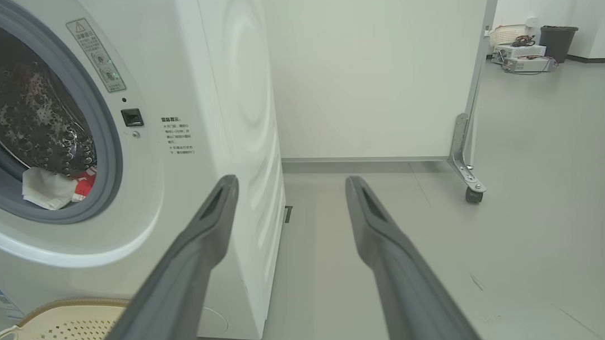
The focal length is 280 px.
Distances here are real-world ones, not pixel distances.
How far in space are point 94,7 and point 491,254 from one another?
0.875 metres

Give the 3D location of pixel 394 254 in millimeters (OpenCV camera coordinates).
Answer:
(24, 22, 76)

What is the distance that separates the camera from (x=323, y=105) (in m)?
0.895

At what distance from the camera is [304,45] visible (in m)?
0.794

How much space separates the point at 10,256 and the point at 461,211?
41.10 inches

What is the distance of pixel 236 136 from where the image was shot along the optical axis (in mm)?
383

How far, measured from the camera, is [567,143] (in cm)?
116.0

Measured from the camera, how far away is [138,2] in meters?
0.226

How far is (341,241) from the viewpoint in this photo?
0.757m

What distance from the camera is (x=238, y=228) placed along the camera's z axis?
1.274 ft

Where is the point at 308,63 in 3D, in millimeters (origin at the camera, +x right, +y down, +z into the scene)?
(19, -323, 823)

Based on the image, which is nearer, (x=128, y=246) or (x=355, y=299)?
(x=128, y=246)

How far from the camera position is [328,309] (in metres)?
0.590

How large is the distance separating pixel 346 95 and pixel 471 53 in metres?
0.357

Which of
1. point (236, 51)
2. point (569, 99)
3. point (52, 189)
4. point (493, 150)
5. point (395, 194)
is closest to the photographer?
point (236, 51)

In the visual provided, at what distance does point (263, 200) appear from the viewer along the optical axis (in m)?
0.555

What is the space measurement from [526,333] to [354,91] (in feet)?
2.268

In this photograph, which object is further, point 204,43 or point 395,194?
point 395,194

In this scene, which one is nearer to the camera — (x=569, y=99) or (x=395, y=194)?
(x=395, y=194)

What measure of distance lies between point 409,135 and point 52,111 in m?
0.977

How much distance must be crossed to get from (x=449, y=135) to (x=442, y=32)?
334mm

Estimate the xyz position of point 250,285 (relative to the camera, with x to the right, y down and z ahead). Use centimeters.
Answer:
(-8.4, 18.9, 45.3)

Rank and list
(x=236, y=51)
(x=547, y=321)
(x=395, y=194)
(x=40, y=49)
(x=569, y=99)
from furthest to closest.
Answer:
(x=569, y=99) → (x=395, y=194) → (x=547, y=321) → (x=236, y=51) → (x=40, y=49)
